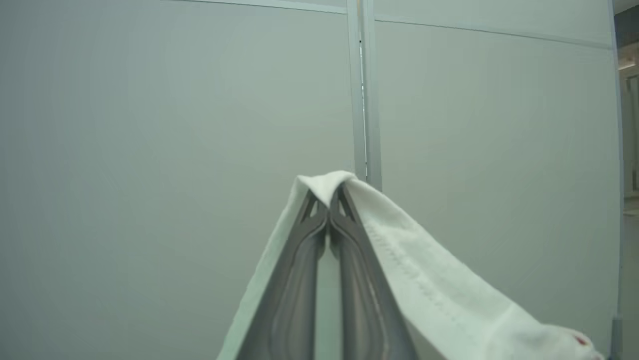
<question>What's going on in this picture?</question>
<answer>A dark two-fingered gripper is pinching a piece of white fabric in front of a plain grey-green panelled wall.</answer>
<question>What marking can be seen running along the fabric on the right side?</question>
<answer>A line of stitching</answer>
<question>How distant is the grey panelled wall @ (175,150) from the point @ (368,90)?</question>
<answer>approx 0.392 m</answer>
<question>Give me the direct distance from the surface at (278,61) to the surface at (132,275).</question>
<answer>roughly 0.467 m</answer>
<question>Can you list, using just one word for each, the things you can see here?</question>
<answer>Gripper, cloth, wall</answer>
